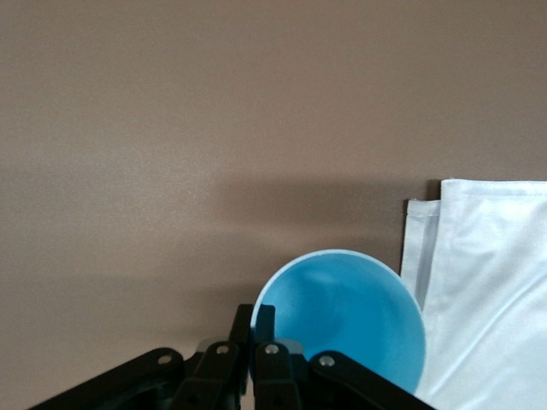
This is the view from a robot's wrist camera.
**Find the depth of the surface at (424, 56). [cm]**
Estimated at 21.8 centimetres.

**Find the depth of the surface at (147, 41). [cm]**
Estimated at 21.0 centimetres.

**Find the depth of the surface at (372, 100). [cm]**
Estimated at 21.7 centimetres.

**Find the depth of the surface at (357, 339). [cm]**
Estimated at 19.0 centimetres.

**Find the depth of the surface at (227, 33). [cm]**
Estimated at 21.2 centimetres.

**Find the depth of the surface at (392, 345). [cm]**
Estimated at 16.5 centimetres.

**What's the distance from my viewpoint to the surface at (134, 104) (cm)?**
It's about 21.2 centimetres away.

